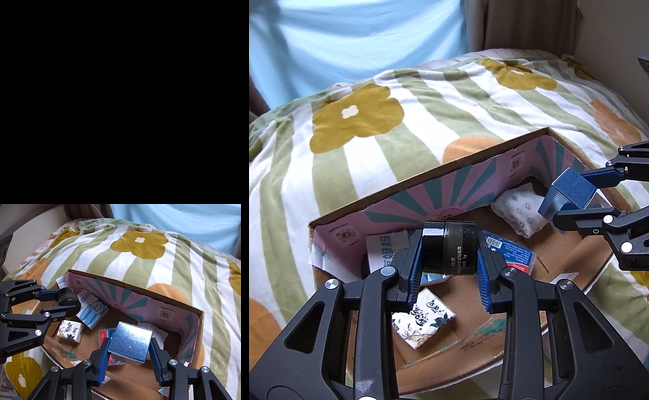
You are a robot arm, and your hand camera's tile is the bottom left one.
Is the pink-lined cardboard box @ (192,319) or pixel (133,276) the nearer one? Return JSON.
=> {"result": "pink-lined cardboard box @ (192,319)"}
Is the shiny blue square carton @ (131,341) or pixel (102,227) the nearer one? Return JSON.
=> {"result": "shiny blue square carton @ (131,341)"}
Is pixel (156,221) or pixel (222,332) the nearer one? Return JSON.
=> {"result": "pixel (222,332)"}
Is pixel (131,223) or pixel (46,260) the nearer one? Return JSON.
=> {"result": "pixel (46,260)"}
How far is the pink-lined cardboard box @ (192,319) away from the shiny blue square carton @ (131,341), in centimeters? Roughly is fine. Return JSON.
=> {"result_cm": 13}
